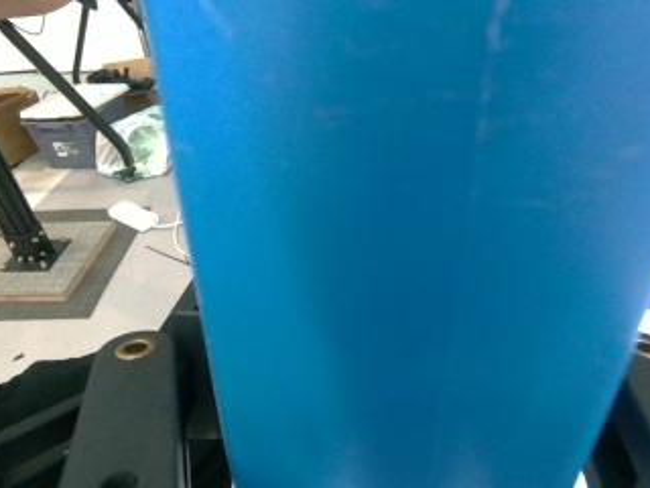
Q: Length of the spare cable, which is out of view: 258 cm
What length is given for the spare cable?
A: The spare cable is given as 258 cm long.
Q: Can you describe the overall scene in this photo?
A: A large, smooth blue surface fills most of the view, close to the camera, with dark gripper parts at the lower edges. Behind it on the left is a room with a tiled floor, a grey bin with a pale lid, a plastic bag and brown boxes. A white object with a cord lies on the floor near some dark metal legs.
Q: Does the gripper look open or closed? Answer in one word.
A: Open
Q: Please report how much more distance separates the camera from the point at (173, 194) than from the point at (443, 450). Roughly is fine.
A: 2019 mm
